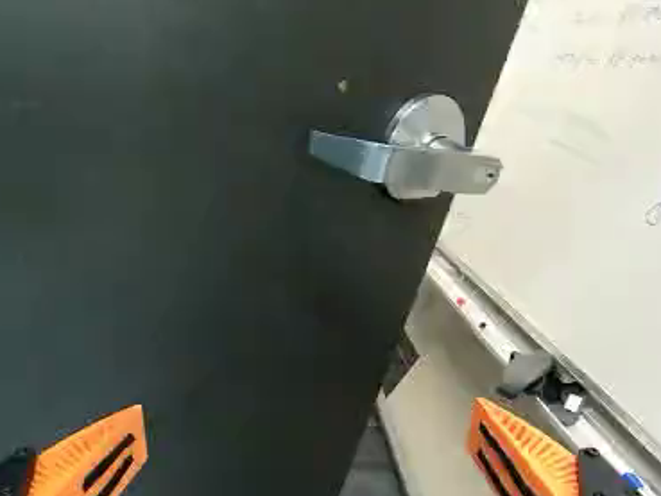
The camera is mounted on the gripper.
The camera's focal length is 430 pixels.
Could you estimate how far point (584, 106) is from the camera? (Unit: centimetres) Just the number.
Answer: 85.5
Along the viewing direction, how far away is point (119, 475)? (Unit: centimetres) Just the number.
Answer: 14.9
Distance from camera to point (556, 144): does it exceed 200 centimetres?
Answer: no
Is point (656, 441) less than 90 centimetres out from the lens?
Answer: yes
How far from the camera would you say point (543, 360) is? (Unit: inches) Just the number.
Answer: 28.0
